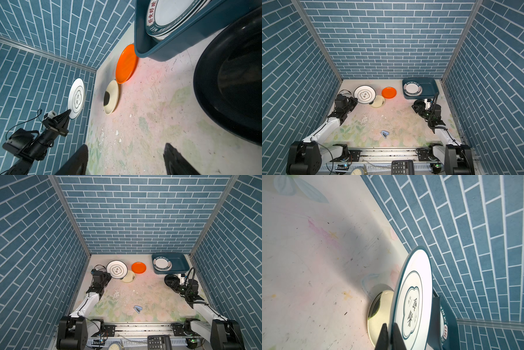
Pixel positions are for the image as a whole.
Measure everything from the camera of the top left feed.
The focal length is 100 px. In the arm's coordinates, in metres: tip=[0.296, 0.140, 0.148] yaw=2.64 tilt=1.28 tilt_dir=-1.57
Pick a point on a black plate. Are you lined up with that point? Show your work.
Black plate: at (232, 83)
Going straight down, the gripper lands at: (196, 149)
Offset right in the image ≈ 0.077 m
Offset up in the image ≈ 0.070 m
Image right, in the arm's axes = (cos(yaw), sin(yaw)) = (cos(2.64), sin(2.64)) = (-0.877, 0.481)
Image up, in the arm's axes = (-sin(yaw), cos(yaw)) = (-0.481, -0.877)
Move = offset right × image right + offset up × image up = 0.077 × (-0.877, 0.481) + 0.070 × (-0.481, -0.877) = (-0.101, -0.024) m
Goal = tip + move = (0.296, 0.140) + (-0.101, -0.024) = (0.195, 0.116) m
Length of the move = √((-0.101)² + (-0.024)²) = 0.104 m
Lined up (within 0.02 m)? 0.104 ≥ 0.02, so no
